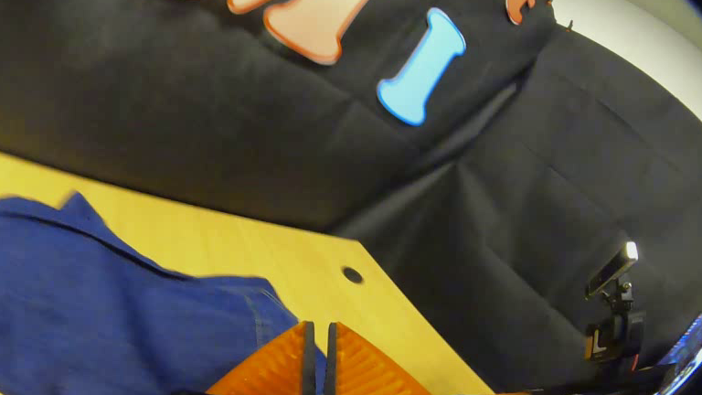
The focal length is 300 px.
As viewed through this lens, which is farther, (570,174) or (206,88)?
(570,174)

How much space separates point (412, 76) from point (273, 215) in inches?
16.48

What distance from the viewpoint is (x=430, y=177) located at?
831 mm

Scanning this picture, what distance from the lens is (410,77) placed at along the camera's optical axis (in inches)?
20.95

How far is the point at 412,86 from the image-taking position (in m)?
0.548

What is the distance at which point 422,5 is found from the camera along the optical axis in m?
0.438

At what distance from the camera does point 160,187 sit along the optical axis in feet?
1.237

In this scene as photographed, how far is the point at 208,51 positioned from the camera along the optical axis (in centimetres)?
30.5

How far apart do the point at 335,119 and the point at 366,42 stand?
16.4cm

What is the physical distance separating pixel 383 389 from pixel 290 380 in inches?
1.24

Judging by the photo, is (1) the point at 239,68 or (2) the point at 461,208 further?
(2) the point at 461,208

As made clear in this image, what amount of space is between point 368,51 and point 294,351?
495 mm

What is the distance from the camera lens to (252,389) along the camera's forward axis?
0.233 feet

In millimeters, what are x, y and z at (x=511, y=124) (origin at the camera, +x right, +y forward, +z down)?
(505, 795, -260)

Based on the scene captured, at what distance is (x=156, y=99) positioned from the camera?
0.301 m

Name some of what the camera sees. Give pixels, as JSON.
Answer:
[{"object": "dark blue denim jeans", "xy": [103, 319]}, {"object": "yellow wooden table", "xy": [222, 237]}]

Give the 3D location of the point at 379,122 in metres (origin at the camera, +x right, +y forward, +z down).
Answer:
(0.058, 0.558, -0.167)

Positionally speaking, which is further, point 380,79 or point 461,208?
point 461,208
